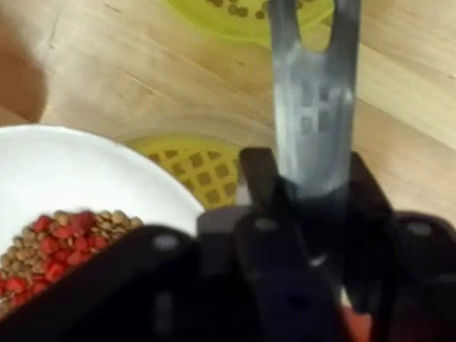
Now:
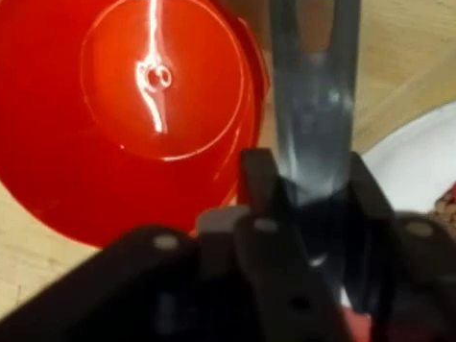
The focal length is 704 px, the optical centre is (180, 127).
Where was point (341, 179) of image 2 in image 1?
on the gripper
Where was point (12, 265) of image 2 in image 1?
out of view
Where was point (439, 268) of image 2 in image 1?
on the gripper
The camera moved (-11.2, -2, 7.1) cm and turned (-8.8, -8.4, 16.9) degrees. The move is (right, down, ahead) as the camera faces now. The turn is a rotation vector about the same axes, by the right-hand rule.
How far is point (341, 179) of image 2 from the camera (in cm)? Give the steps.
Same point in image 1: it moves with the camera, so can't triangulate
Estimated depth ≈ 14.7 cm
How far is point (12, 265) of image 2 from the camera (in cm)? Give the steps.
Same point in image 1: out of view, so can't triangulate
Estimated depth ≈ 44.1 cm
